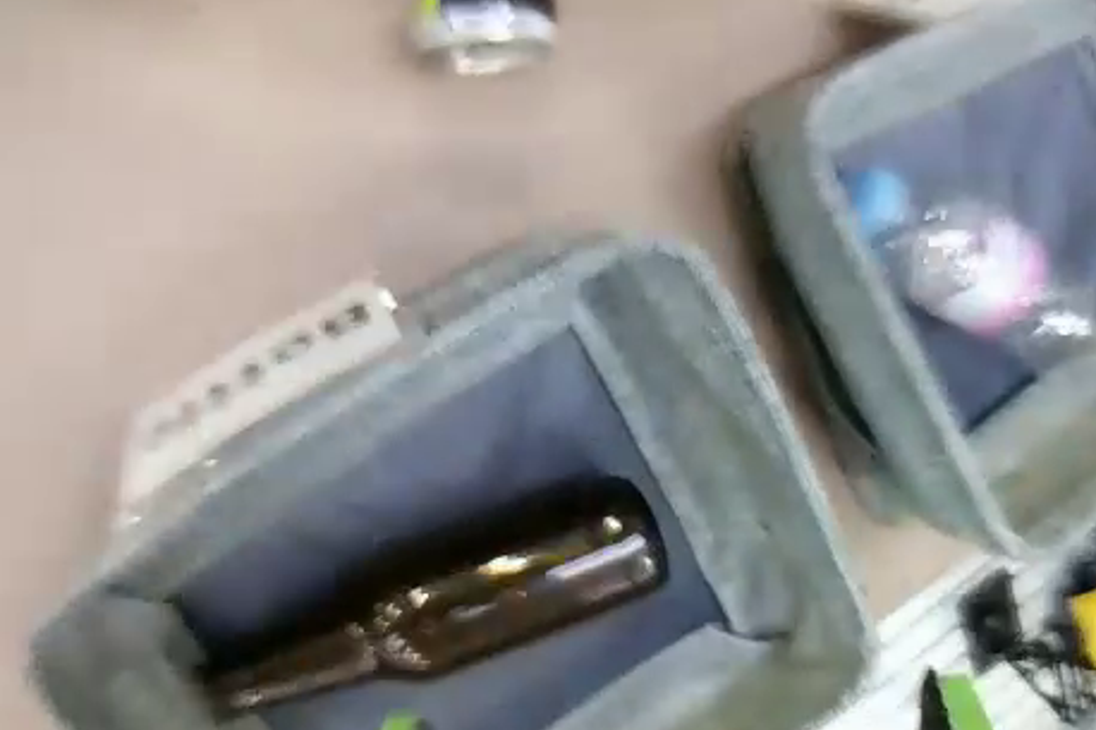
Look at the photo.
width (the brown bottle): 5.4 cm
